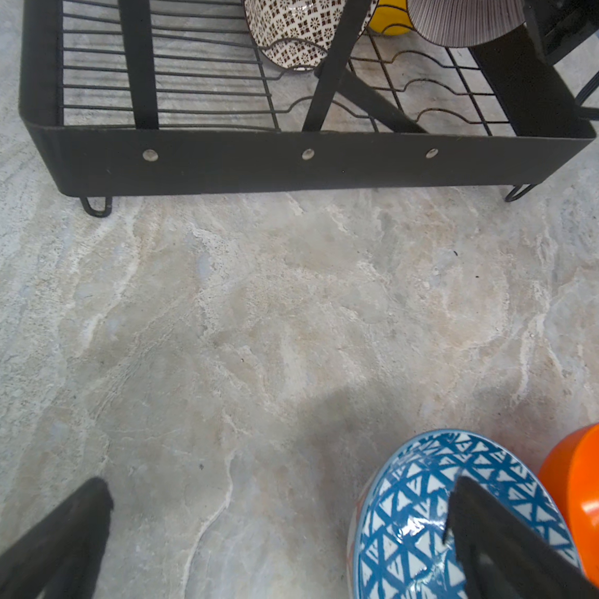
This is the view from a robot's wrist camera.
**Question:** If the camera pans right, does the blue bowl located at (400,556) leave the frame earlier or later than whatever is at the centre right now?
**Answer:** later

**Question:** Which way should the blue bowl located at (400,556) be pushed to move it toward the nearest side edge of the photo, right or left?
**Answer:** right

